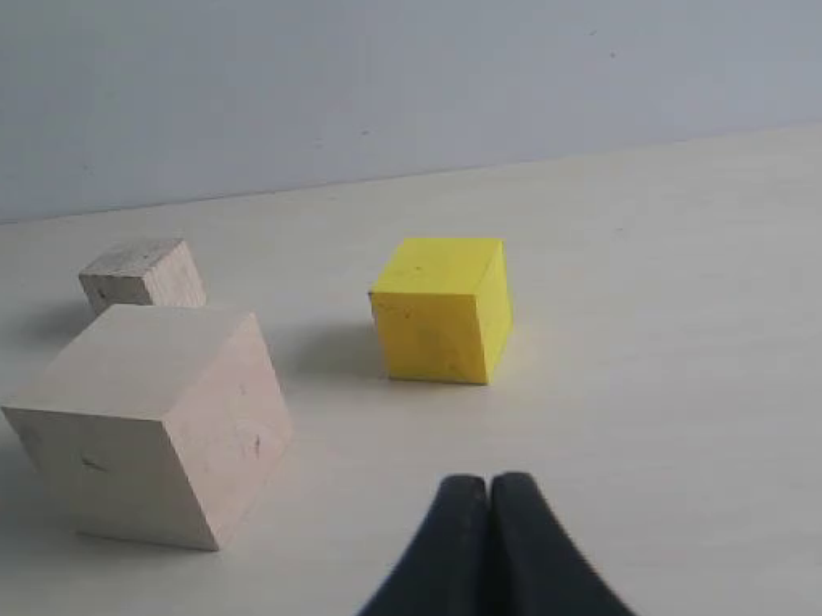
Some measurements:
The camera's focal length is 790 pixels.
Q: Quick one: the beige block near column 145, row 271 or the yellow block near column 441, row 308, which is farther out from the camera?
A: The beige block.
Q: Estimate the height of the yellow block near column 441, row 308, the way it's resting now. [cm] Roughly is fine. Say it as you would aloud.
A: Six centimetres.
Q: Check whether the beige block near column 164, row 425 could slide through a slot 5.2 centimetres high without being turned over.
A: No.
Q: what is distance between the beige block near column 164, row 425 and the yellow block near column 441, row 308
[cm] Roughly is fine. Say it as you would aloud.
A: Fifteen centimetres.
